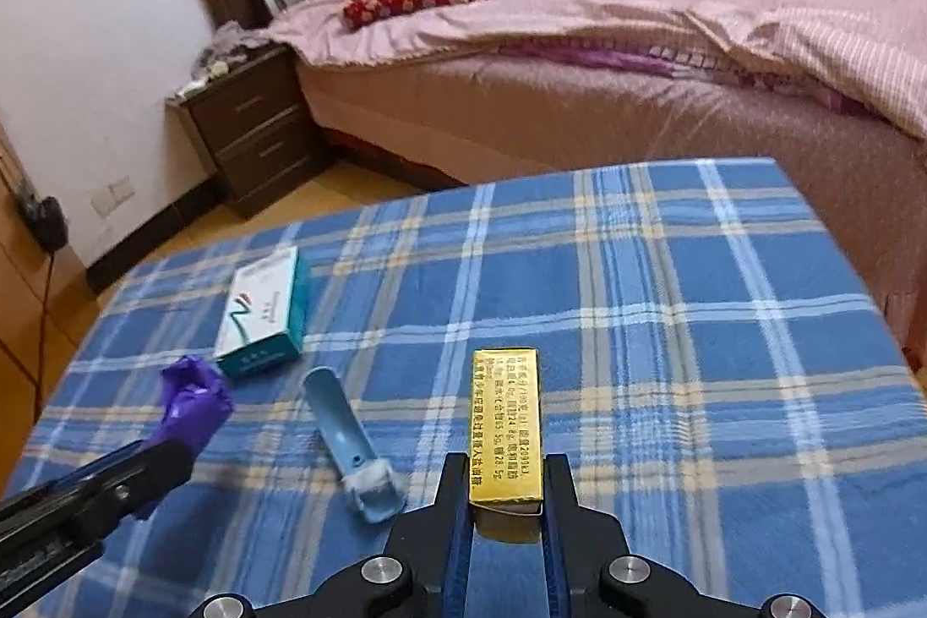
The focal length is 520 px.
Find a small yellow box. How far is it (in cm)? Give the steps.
Location: (505, 387)
Edges: (506, 349), (506, 541)
Apparent span = 541 - 349 = 192 px
Physical span ≈ 4.6 cm
Depth = focal length × physical span / apparent span = 520 × 4.6 / 192 = 12.5 cm
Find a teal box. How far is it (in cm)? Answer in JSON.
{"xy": [261, 330], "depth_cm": 25.9}
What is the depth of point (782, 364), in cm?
20.4
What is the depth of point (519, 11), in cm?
100.2
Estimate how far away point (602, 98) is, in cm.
80.3
